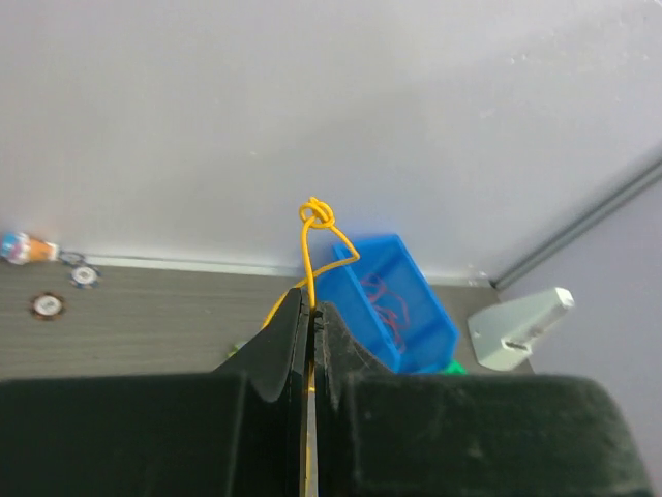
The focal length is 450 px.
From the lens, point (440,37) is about 49.9 cm away.
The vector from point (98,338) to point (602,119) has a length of 79.2 cm.
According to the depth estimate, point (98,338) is 57.5 cm from the camera.
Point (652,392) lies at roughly 80.4 cm from the camera.
